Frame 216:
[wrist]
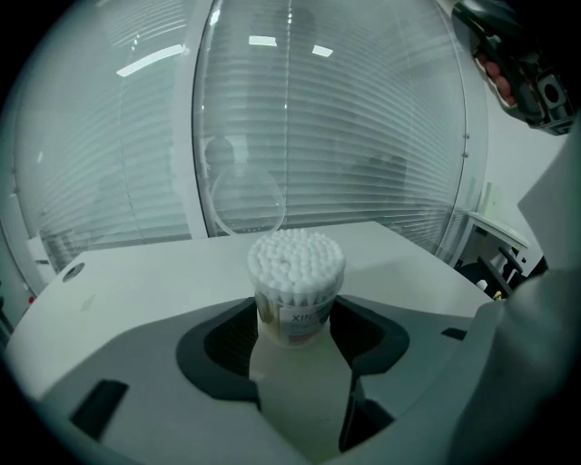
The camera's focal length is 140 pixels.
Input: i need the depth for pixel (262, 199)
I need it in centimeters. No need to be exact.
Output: 25
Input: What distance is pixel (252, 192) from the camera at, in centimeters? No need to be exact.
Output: 24
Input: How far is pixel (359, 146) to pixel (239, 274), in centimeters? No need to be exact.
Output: 33
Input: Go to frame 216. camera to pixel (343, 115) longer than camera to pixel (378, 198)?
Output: no
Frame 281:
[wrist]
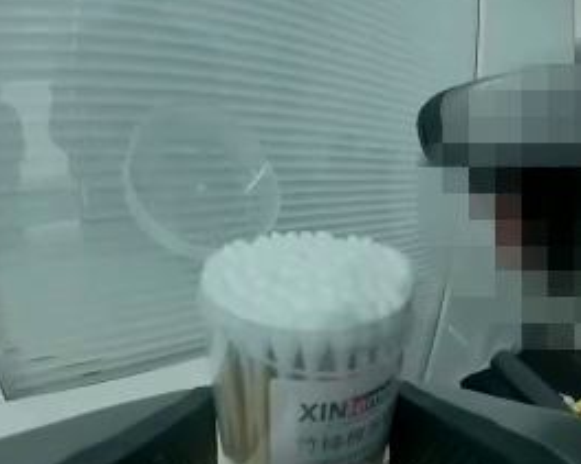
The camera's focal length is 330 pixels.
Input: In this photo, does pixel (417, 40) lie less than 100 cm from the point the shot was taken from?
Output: yes
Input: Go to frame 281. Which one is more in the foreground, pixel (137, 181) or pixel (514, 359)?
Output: pixel (137, 181)
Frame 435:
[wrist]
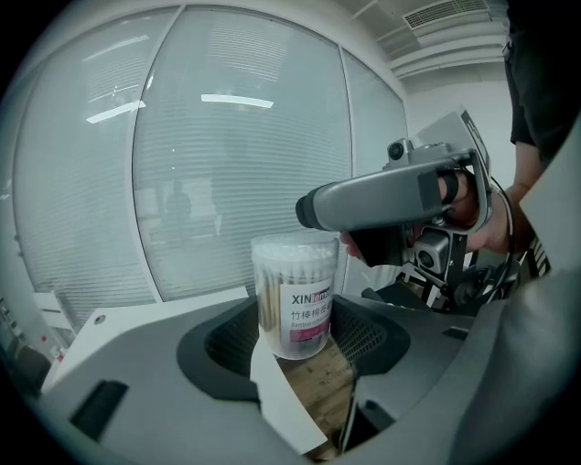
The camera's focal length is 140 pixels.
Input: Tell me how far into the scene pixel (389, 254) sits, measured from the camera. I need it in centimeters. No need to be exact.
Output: 12
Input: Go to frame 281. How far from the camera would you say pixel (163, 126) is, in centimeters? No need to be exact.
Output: 43
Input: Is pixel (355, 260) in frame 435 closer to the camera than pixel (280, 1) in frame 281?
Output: no
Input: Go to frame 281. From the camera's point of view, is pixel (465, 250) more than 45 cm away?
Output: yes
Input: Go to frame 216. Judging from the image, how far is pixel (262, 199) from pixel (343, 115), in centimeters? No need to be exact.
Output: 23
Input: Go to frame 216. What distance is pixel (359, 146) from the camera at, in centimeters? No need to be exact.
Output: 25
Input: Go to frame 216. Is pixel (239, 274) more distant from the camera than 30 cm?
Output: no
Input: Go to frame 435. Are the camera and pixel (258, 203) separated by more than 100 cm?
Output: no
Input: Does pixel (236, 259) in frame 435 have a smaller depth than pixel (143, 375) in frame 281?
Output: no
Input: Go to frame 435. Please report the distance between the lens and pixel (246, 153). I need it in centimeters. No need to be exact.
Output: 49
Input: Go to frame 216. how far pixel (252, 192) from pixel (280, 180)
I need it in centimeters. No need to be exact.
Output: 6
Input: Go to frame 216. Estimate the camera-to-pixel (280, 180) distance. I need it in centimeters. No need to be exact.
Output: 25
